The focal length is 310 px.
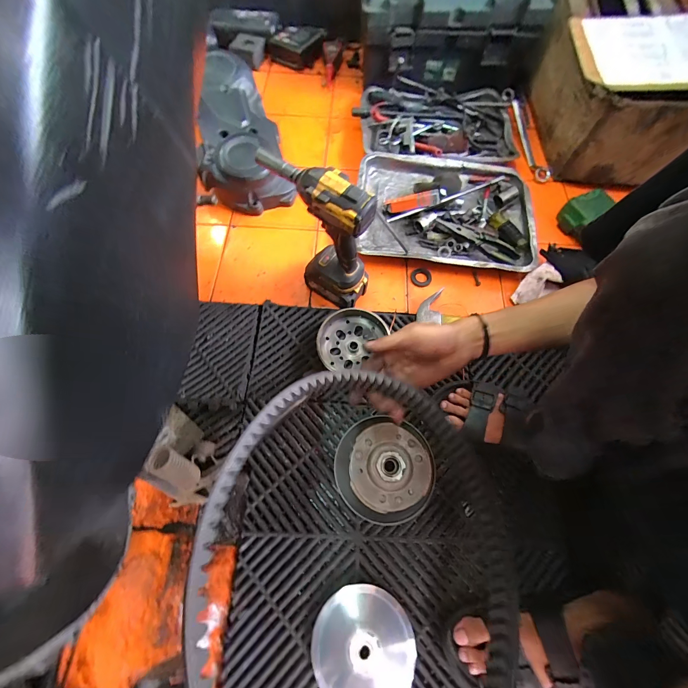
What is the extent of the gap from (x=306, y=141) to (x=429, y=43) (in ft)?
1.206

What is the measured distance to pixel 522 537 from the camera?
0.476 m

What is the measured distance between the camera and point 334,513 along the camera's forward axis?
484mm

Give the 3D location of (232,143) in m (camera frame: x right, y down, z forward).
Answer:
(-0.235, -0.421, 0.644)

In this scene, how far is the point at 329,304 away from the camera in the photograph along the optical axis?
0.621 meters

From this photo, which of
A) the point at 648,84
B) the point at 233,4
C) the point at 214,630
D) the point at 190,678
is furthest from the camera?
the point at 233,4

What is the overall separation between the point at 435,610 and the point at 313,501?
0.745 feet

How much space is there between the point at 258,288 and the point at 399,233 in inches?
12.97

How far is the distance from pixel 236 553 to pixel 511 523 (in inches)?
16.73

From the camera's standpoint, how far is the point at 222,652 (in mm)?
406

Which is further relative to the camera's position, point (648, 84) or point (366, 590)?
point (648, 84)

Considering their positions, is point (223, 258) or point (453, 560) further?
point (223, 258)

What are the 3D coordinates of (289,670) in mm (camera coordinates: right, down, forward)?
(-73, 434, 406)

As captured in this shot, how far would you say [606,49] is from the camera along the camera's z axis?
2.041 ft

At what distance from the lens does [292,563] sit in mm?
453

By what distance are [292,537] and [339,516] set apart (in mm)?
77

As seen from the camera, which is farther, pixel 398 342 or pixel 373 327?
pixel 373 327

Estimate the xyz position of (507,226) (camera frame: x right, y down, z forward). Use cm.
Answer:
(34.7, -24.9, 64.8)

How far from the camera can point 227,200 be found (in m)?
0.682

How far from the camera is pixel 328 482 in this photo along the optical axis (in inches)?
19.84

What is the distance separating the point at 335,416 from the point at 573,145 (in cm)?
78.6

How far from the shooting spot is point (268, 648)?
413 millimetres

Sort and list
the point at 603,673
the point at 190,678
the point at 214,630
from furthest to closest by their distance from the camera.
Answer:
the point at 214,630
the point at 603,673
the point at 190,678
